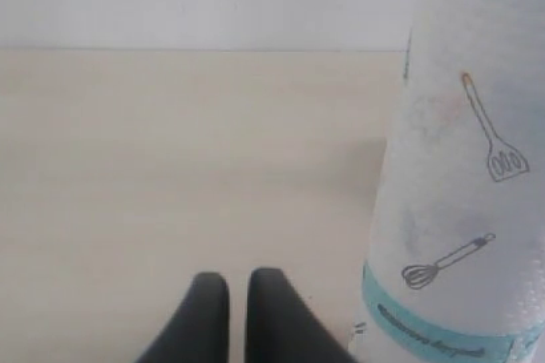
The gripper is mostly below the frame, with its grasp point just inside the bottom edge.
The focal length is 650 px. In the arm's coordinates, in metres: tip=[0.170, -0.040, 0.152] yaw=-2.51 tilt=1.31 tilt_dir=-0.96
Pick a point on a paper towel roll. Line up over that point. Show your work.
Paper towel roll: at (507, 150)
Going straight down, the gripper lands: below the picture
Error right in the picture ≈ 0.087 m
Error up in the picture ≈ 0.100 m
Picture right, in the arm's axes = (cos(yaw), sin(yaw)) = (cos(-2.51), sin(-2.51)) = (-0.807, -0.590)
Picture up, in the arm's axes = (-sin(yaw), cos(yaw)) = (0.590, -0.807)
Move = error right × picture right + error up × picture up = 0.087 × (-0.807, -0.590) + 0.100 × (0.590, -0.807) = (-0.011, -0.132) m
New position = tip + move = (0.170, -0.040) + (-0.011, -0.132) = (0.159, -0.172) m
Distance to move = √((-0.011)² + (-0.132)²) = 0.132 m
Lined up before moving (within 0.02 m)? 0.132 ≥ 0.02, so no
